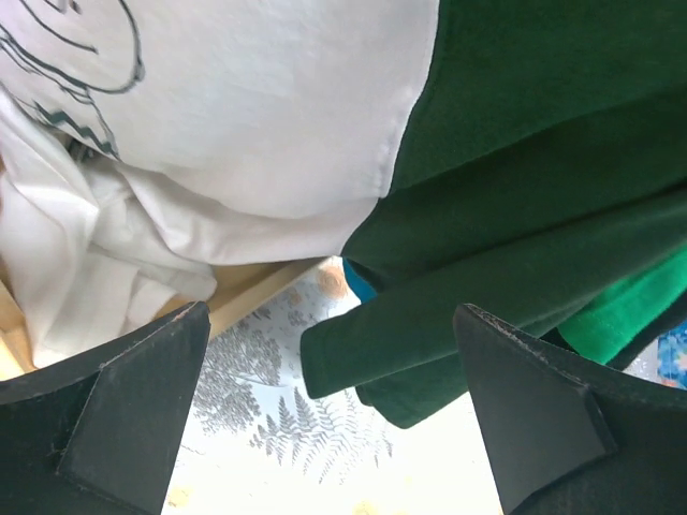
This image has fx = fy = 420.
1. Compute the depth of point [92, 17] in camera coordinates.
About 17.3 cm from the camera.
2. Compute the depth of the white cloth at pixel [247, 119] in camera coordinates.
About 19.5 cm from the camera.
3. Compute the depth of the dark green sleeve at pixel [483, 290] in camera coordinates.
About 18.1 cm from the camera.
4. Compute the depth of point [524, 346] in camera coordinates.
About 10.0 cm from the camera.
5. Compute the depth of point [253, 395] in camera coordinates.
About 39.7 cm from the camera.
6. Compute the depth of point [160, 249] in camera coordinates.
About 39.6 cm from the camera.
